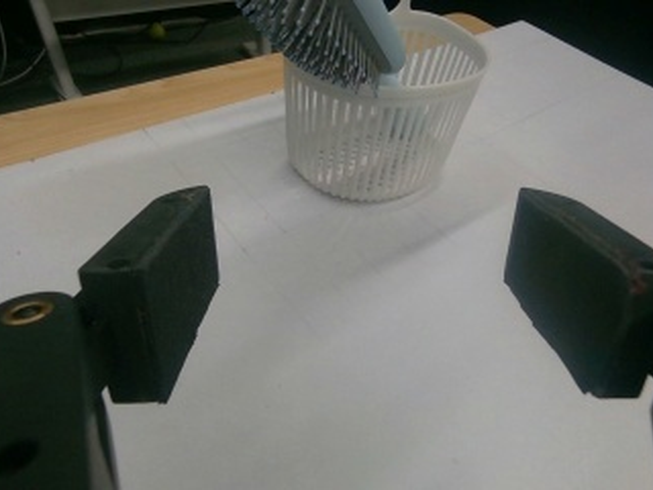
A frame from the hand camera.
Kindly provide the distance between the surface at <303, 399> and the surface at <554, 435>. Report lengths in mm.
128 mm
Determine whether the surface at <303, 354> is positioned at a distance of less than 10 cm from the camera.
No
